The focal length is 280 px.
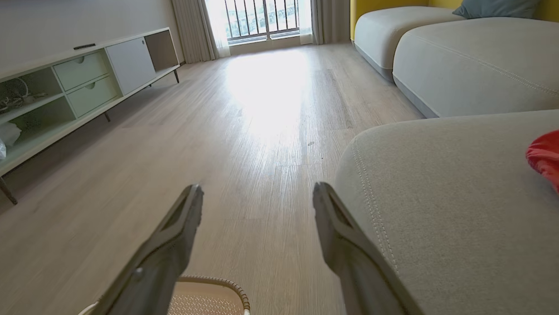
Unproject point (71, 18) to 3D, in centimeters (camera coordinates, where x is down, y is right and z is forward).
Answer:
(-98.5, -147.9, 178.3)

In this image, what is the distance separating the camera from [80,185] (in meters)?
1.177

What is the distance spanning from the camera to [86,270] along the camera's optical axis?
75.6 centimetres

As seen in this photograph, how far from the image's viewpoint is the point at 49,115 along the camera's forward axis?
4.584 feet

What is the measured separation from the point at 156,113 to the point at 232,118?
2.195ft

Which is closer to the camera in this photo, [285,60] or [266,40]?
[285,60]

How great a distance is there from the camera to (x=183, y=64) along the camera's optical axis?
3.617m

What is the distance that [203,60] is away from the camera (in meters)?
3.655

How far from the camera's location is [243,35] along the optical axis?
12.229 feet

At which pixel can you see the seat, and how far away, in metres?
(446, 214), 0.312 metres

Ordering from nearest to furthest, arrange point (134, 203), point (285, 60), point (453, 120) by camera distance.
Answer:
point (453, 120) → point (134, 203) → point (285, 60)

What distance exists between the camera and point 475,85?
0.872m

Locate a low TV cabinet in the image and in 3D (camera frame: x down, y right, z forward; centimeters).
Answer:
[38,96], at (-31.0, -124.0, 129.1)

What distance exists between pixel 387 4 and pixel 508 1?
56.54 inches

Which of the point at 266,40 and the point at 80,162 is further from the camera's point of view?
the point at 266,40

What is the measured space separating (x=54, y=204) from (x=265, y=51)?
312.5 cm

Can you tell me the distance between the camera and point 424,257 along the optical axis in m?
0.279

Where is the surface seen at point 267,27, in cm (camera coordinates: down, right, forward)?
(-174.7, -15.9, 366.0)

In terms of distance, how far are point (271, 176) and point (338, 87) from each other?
42.04 inches
